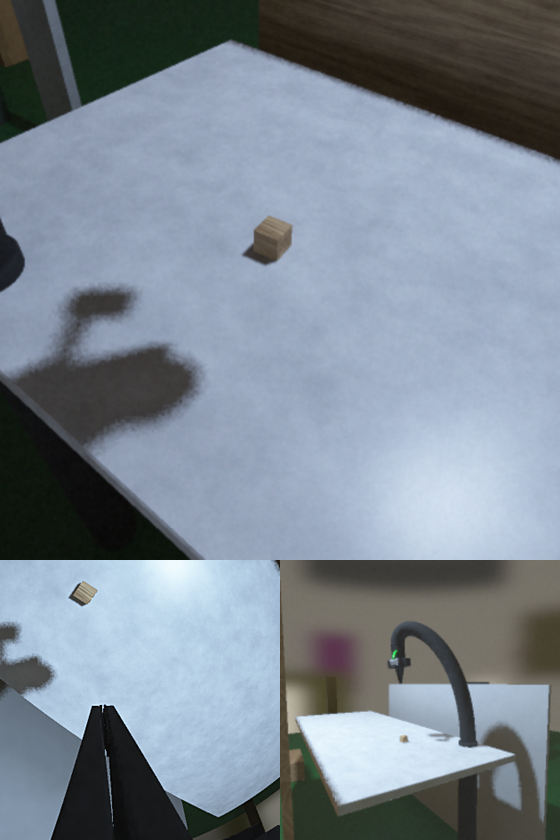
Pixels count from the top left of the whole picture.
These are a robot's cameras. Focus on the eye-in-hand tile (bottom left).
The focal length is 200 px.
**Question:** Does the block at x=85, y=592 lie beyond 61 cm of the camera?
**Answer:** no

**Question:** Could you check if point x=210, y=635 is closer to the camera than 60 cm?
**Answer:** yes

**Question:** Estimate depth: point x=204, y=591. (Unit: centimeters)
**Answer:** 35.7 cm

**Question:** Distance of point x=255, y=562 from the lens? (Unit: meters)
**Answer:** 0.334 m

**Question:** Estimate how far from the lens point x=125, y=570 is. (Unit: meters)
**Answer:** 0.312 m

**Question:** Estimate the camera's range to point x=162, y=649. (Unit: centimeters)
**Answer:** 41.0 cm

